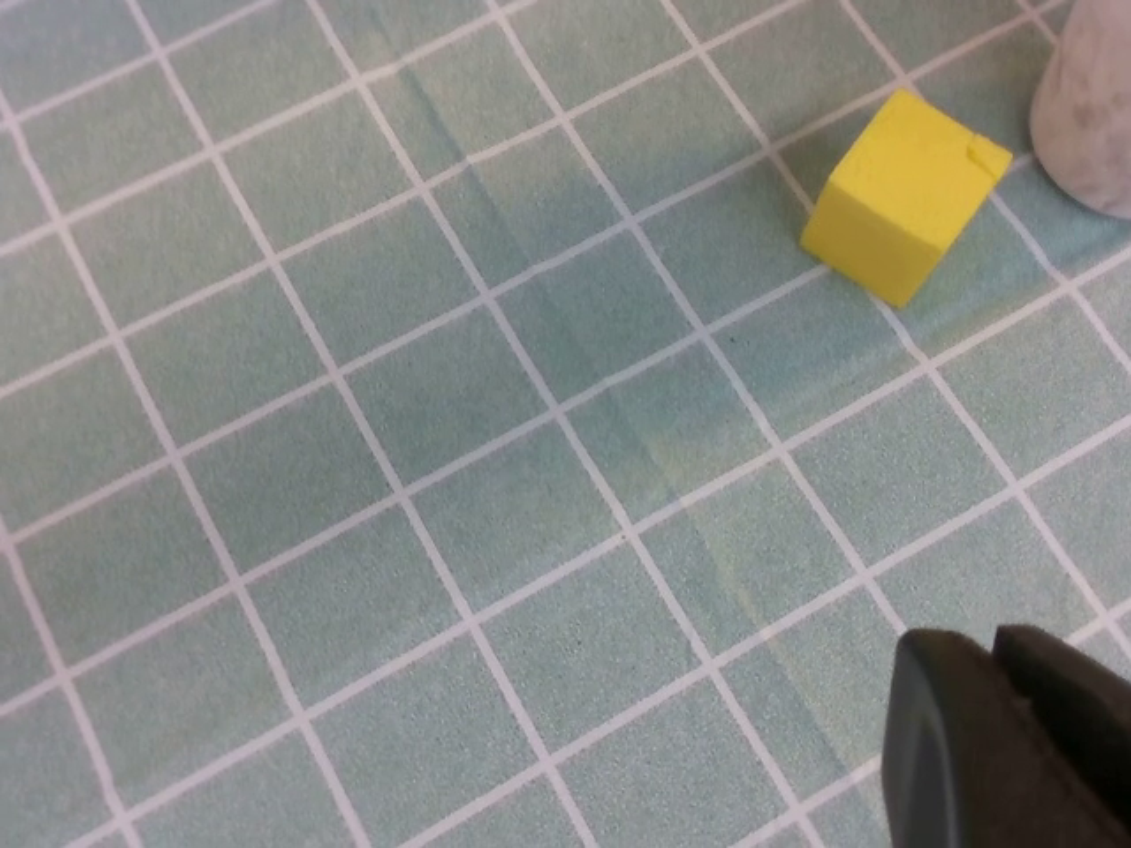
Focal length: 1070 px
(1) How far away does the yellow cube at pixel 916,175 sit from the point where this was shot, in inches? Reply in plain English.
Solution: Seen from the camera, the yellow cube at pixel 916,175 lies at a depth of 10.9in.
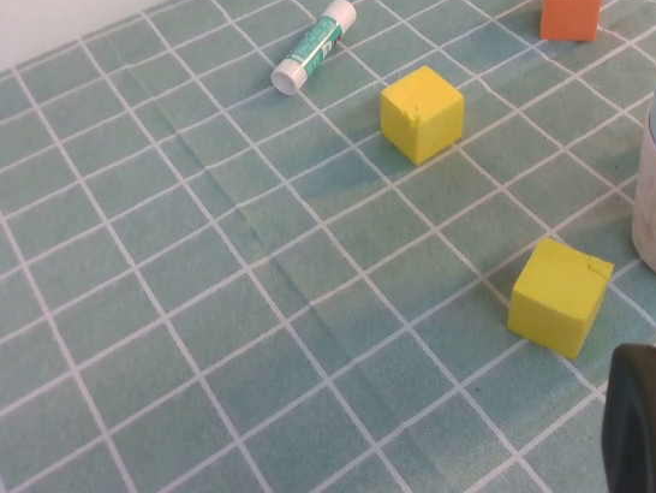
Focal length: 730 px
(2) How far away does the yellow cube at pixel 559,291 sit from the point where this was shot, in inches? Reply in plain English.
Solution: Seen from the camera, the yellow cube at pixel 559,291 lies at a depth of 13.0in.
